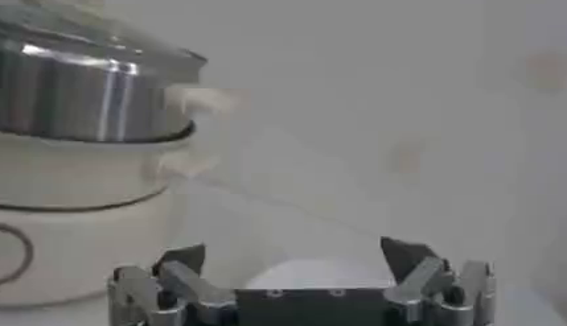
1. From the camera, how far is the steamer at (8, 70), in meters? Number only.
0.285
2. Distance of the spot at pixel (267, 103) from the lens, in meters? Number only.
0.702
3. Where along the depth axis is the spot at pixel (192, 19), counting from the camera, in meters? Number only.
0.712
